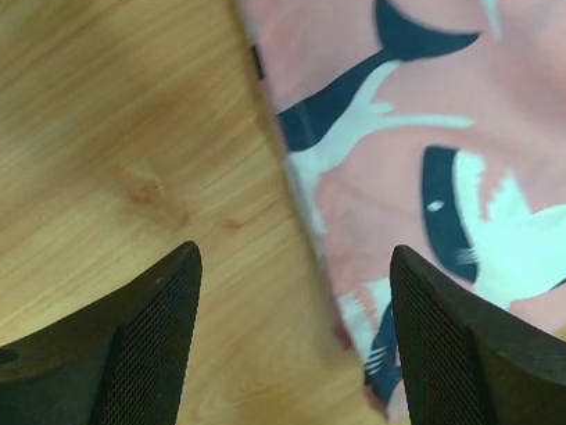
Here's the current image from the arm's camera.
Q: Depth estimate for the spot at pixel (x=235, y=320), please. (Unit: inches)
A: It's roughly 9.6 inches from the lens.
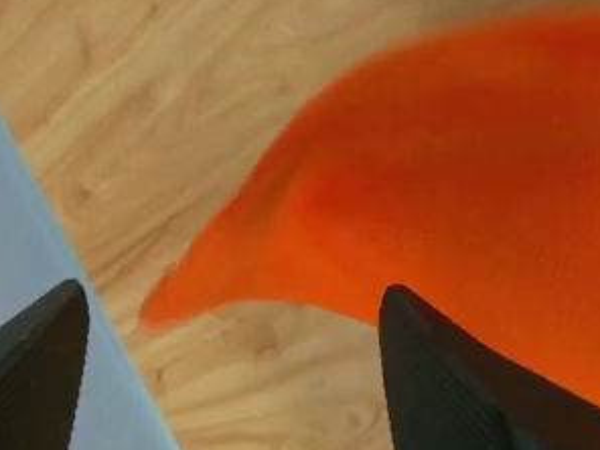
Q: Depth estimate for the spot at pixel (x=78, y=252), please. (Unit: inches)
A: It's roughly 19.8 inches from the lens.
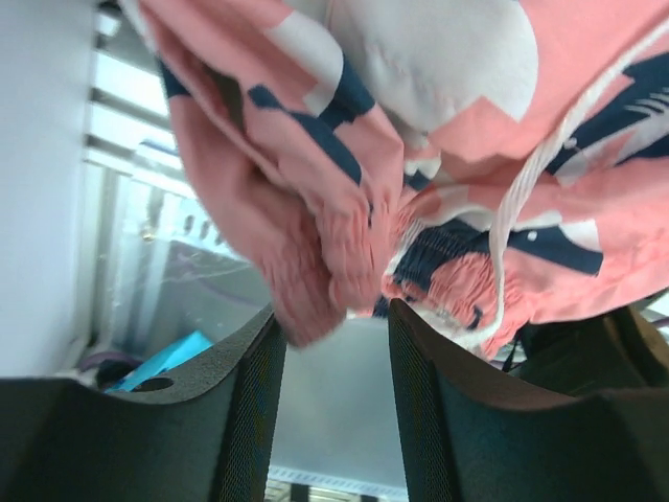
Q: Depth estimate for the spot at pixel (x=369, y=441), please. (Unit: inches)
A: It's roughly 18.5 inches from the lens.
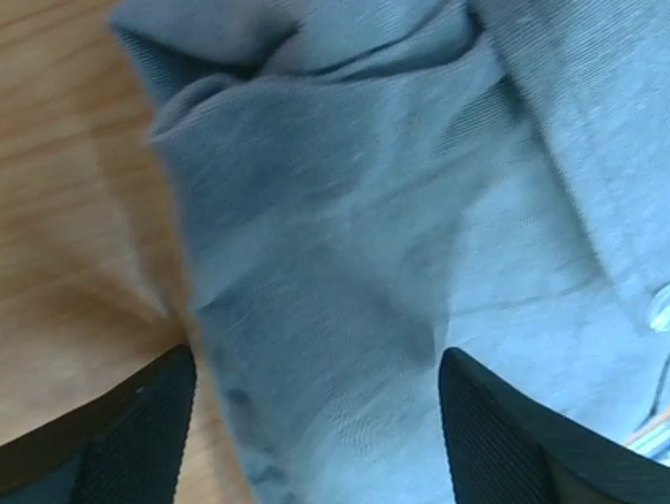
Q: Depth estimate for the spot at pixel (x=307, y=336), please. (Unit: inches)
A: It's roughly 5.5 inches from the lens.
